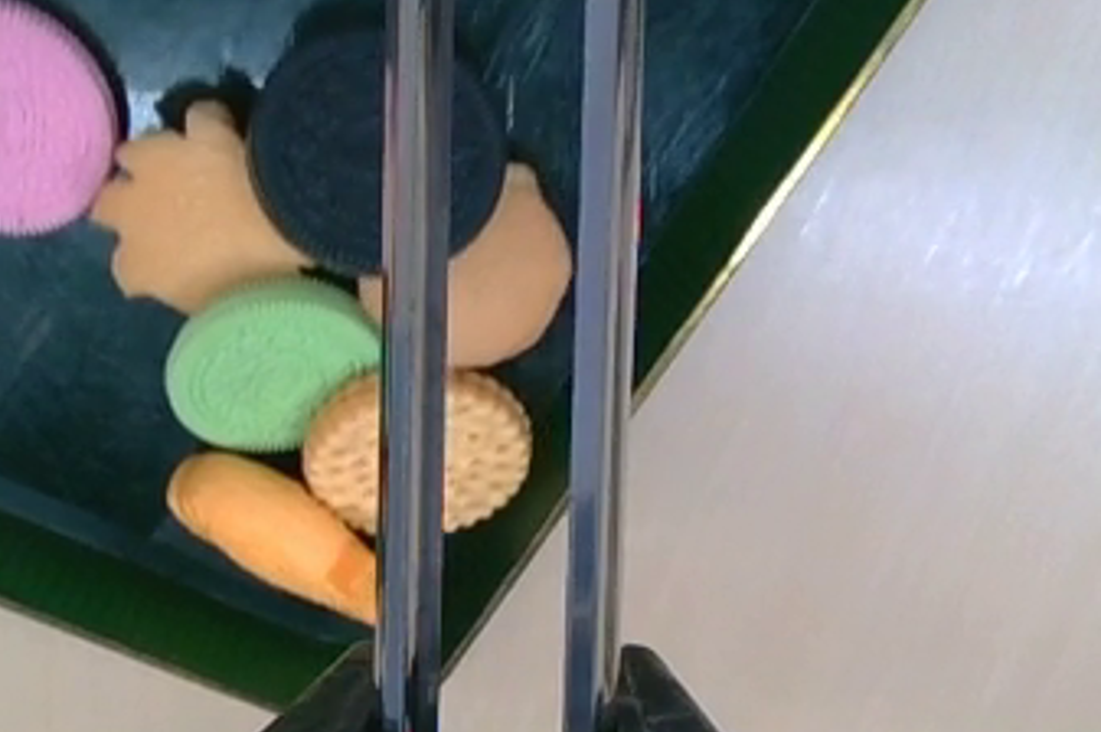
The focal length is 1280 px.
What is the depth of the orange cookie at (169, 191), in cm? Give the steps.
True span ≈ 3.1 cm
Endpoints: (141, 138), (221, 288)
Span in the image = √((221 - 141)² + (288 - 138)²) = 170 px
Depth = focal length · true span / span in the image = 1280 · 3.1 / 170 = 23.3 cm
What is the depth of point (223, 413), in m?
0.261
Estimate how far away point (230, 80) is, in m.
0.245
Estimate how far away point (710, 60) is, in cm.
24.6
